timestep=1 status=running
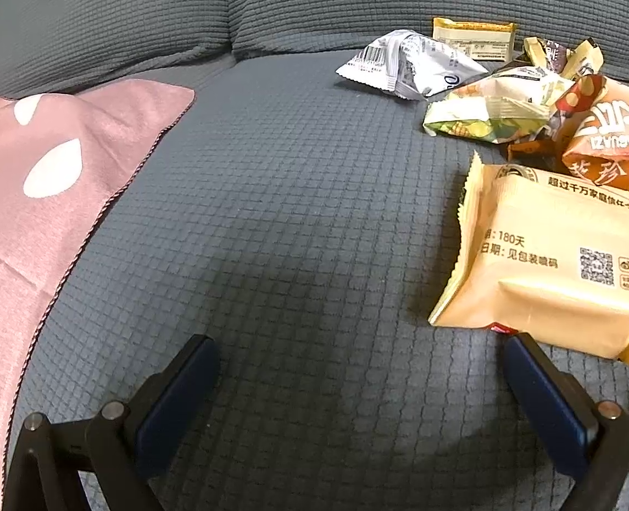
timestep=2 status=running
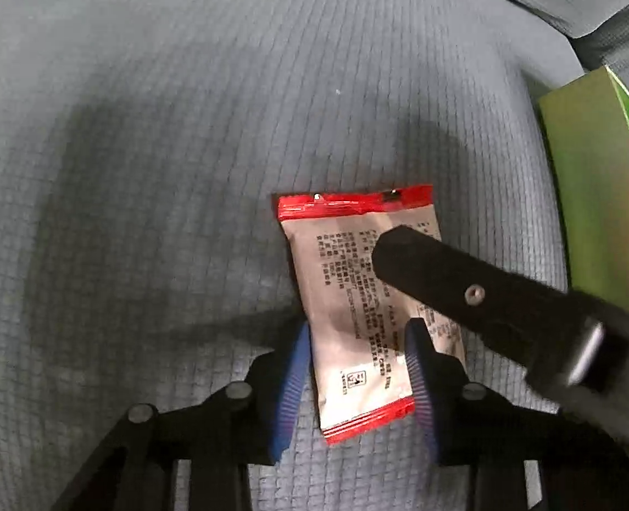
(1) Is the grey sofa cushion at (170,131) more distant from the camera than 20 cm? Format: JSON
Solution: {"answer": false}
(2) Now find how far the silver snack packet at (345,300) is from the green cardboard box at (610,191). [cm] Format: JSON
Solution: {"answer_cm": 18}
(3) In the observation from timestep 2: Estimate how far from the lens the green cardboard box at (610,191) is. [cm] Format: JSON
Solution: {"answer_cm": 15}
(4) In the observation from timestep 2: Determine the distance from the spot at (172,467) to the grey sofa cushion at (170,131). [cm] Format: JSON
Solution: {"answer_cm": 13}
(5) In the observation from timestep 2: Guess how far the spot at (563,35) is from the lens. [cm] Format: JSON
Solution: {"answer_cm": 30}
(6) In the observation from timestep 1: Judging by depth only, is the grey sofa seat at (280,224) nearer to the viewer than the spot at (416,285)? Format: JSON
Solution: {"answer": false}
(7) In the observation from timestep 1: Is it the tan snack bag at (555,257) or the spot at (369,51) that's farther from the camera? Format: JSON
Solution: {"answer": "spot at (369,51)"}
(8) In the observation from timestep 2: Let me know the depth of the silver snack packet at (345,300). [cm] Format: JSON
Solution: {"answer_cm": 14}
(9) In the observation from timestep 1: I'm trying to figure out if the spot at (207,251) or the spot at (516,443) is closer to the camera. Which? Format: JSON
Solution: {"answer": "spot at (516,443)"}
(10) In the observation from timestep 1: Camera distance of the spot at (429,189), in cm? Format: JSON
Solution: {"answer_cm": 15}
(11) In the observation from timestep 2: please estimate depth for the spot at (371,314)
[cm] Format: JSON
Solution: {"answer_cm": 14}
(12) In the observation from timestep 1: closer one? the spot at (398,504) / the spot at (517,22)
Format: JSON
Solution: {"answer": "spot at (398,504)"}
